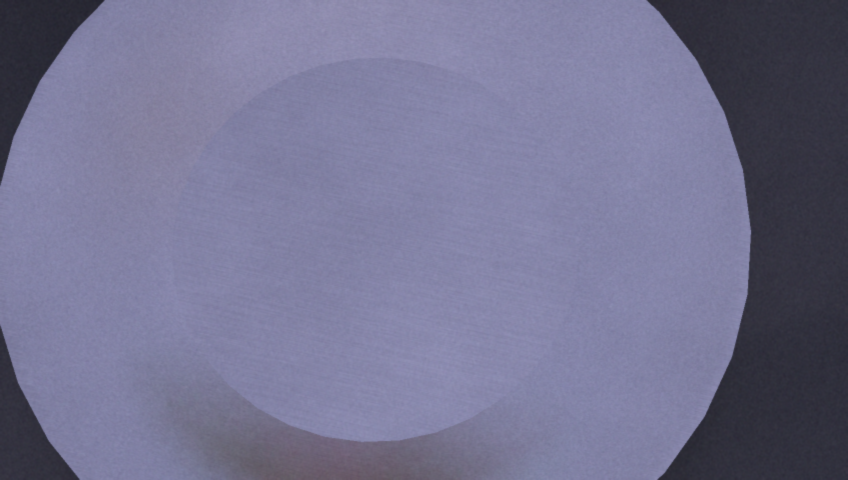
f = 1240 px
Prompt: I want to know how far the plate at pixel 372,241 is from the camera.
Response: Roughly 13.7 in

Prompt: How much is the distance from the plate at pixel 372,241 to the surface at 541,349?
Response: Roughly 2.2 in

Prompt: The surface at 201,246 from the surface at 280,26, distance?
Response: Roughly 2.7 in

